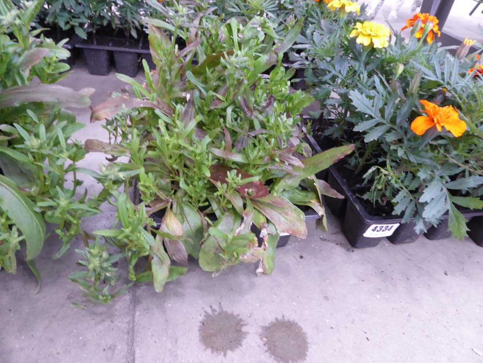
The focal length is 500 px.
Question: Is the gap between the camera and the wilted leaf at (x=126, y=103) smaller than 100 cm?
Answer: Yes.

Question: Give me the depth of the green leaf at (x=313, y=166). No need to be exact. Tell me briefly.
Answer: Depth: 56 cm.

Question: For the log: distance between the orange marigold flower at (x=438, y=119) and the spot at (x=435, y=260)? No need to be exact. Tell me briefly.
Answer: It's about 23 cm.

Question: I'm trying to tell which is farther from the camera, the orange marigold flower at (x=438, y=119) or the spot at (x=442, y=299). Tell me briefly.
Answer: Farther: the spot at (x=442, y=299)

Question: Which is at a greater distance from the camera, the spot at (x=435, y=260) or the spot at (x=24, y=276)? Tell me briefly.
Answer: Probably the spot at (x=435, y=260).

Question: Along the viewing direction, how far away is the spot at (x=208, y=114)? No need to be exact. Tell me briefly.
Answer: The depth is 54 cm.

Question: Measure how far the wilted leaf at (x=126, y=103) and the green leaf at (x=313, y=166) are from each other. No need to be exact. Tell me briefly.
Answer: Straight line: 21 cm.

